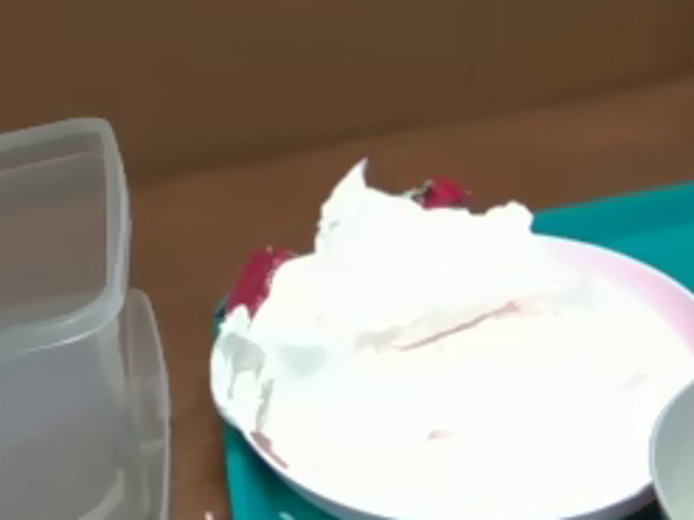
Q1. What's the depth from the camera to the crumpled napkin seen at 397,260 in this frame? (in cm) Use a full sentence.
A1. The crumpled napkin seen at 397,260 sits 39.1 centimetres from the camera.

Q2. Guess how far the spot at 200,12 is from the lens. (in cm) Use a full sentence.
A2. From the lens, the spot at 200,12 is about 56.7 centimetres away.

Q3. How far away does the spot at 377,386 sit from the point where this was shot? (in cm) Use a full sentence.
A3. From the lens, the spot at 377,386 is about 37.6 centimetres away.

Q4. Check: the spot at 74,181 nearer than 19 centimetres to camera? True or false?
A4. false

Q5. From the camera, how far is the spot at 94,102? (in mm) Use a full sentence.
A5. The spot at 94,102 is at a depth of 583 millimetres.

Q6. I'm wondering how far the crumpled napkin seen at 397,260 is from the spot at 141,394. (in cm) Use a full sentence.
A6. The Euclidean distance from the spot at 141,394 to the crumpled napkin seen at 397,260 measures 12.5 centimetres.

